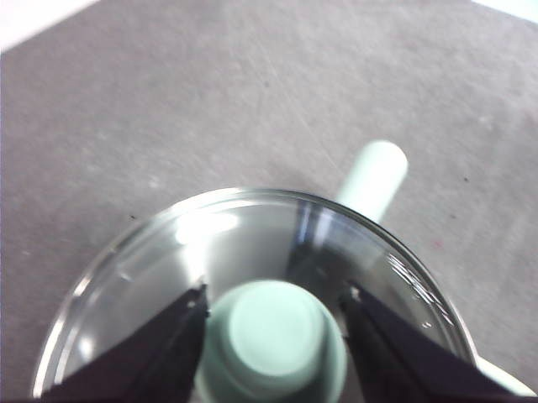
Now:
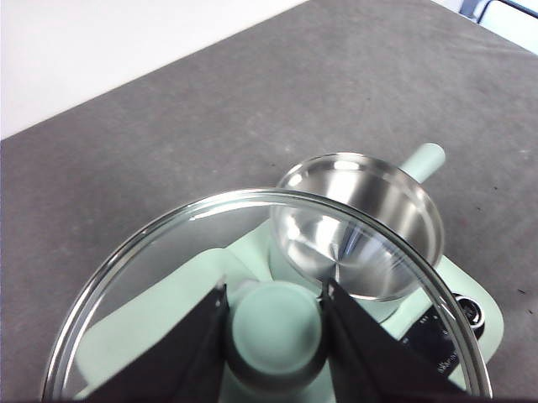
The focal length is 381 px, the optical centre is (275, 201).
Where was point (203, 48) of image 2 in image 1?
[6, 50]
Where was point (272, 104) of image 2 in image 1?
[123, 116]
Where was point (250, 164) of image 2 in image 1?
[92, 224]
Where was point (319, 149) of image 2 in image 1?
[205, 173]
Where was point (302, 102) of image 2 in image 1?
[169, 104]
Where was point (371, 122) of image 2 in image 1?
[276, 118]
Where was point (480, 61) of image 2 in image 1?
[398, 13]
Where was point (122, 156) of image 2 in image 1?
out of view
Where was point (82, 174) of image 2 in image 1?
out of view
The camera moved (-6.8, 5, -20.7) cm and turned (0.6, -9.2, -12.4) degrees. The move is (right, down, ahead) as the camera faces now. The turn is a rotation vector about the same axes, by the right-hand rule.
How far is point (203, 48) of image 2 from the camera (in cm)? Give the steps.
Same point in image 1: (6, 50)
Lens distortion: small
With the camera's turn undone = (6, 50) rotated by (-0.6, 9.2, 12.4) degrees = (123, 24)
Shift in x = 123 - 203 = -80 px
Pixels from centre = 123 - 275 = -152 px
Depth = (focal length * move right - pixels from centre * move ahead) / shift = (381 * (-6.8) - (-152) * (-20.7)) / (-80) = (-2590.8 - 3146.4) / (-80) = -5737.2 / (-80) = 71.7 cm
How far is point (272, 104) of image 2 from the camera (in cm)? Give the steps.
Same point in image 1: (123, 116)
Lens distortion: small
With the camera's turn undone = (123, 116) rotated by (-0.6, 9.2, 12.4) degrees = (210, 101)
Shift in x = 210 - 272 = -62 px
Pixels from centre = 210 - 275 = -65 px
Depth = (focal length * move right - pixels from centre * move ahead) / shift = (381 * (-6.8) - (-65) * (-20.7)) / (-62) = (-2590.8 - 1345.5) / (-62) = -3936.3 / (-62) = 63.5 cm
